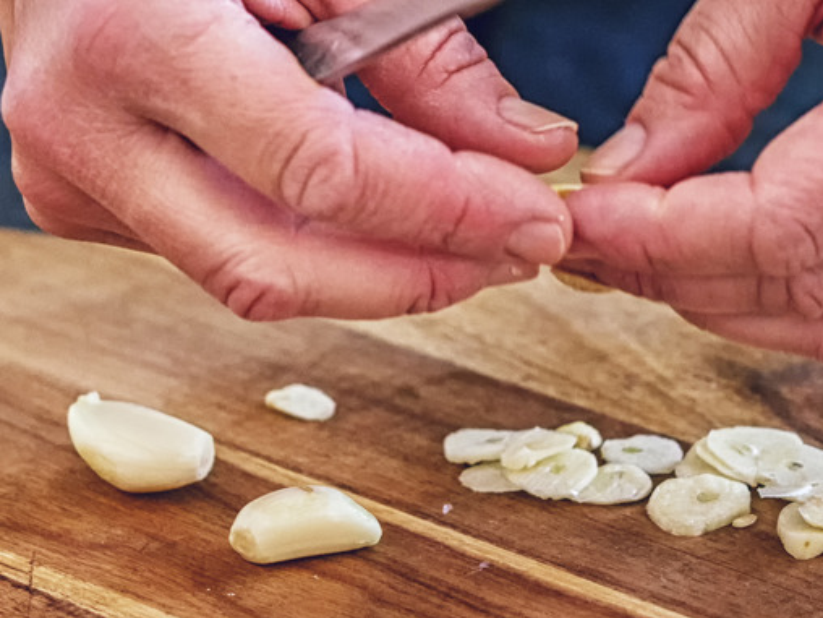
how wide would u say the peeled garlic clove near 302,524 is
1.3 centimetres

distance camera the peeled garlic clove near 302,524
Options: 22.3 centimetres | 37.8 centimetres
37.8 centimetres

